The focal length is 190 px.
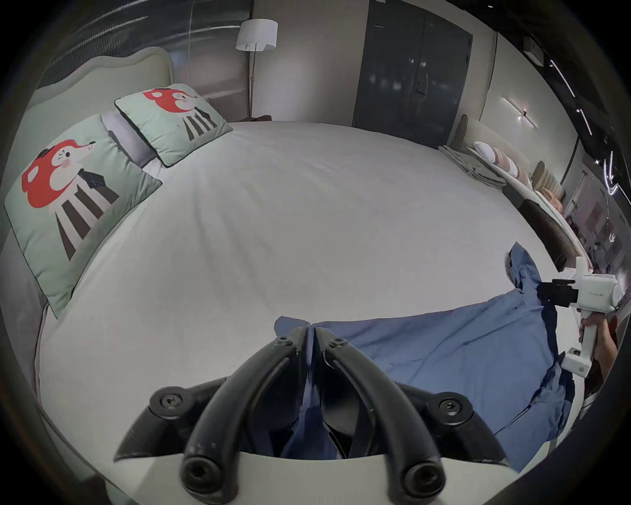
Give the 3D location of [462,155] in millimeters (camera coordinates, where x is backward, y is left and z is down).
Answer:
(-754, -835, -555)

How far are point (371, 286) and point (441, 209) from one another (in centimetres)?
30.5

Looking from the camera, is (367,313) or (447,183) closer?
(367,313)

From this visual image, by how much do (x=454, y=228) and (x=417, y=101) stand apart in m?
2.55

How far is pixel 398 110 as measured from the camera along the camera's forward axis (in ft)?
5.95

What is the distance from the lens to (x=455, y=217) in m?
0.35

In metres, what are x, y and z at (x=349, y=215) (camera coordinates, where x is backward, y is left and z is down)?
(-0.307, -0.056, -0.061)

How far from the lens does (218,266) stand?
0.720ft

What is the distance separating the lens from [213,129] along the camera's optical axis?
0.57 m

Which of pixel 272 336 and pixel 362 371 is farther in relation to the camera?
pixel 272 336

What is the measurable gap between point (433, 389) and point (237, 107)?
2477 mm

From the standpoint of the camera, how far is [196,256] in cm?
22.6

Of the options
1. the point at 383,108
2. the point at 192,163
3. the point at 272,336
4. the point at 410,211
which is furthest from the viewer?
the point at 383,108

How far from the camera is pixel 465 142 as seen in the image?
5.585 feet

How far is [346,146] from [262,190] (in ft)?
1.30

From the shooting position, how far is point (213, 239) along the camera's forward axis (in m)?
0.25

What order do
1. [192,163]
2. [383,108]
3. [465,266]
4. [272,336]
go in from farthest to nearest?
[383,108]
[192,163]
[465,266]
[272,336]

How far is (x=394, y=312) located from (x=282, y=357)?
0.17 metres

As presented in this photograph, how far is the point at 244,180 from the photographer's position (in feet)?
1.20

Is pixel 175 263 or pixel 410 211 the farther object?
pixel 410 211

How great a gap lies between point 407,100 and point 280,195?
261.2 centimetres

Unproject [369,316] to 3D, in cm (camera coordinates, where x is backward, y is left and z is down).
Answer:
(-19.3, -5.9, 7.2)

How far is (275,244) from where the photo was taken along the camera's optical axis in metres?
0.25
